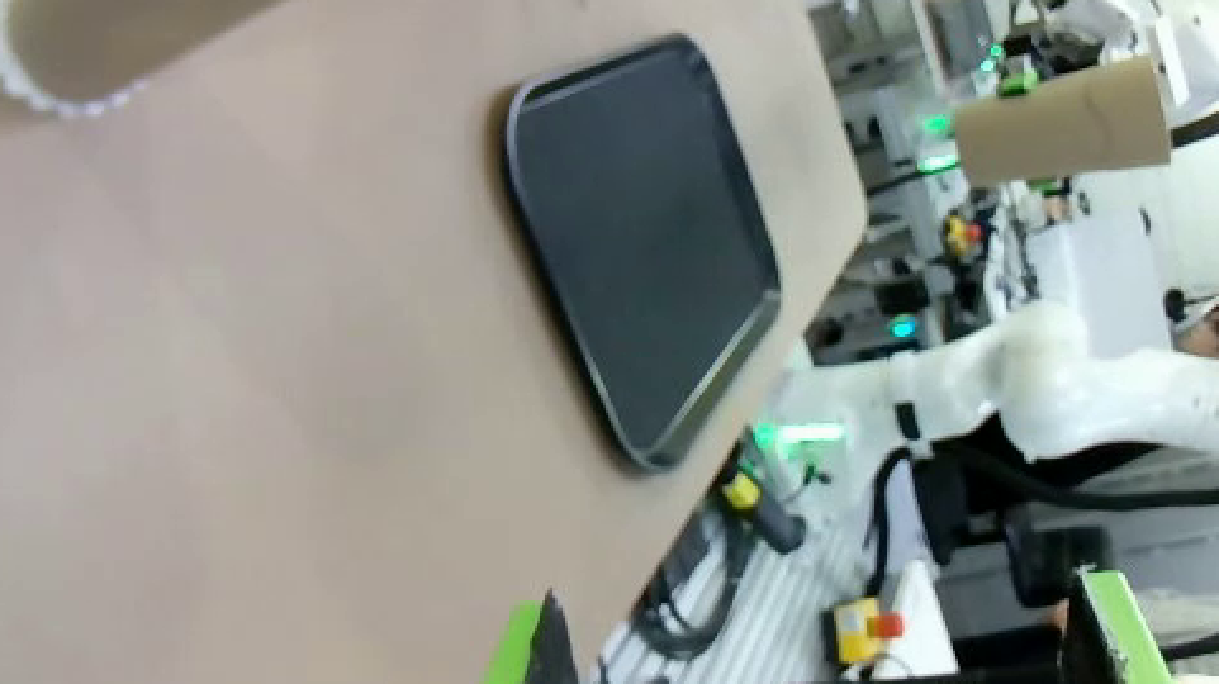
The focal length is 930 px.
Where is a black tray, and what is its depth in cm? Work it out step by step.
Location: (637, 206)
Edge pixels: (591, 69), (706, 415)
Apparent size = √((706 − 591)² + (415 − 69)²) = 365 px
Actual size ≈ 26.1 cm
Distance = focal length × actual size ÷ apparent size = 930 × 26.1 ÷ 365 = 66.5 cm
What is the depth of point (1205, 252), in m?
4.185
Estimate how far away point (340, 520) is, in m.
0.359
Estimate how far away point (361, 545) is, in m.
0.366
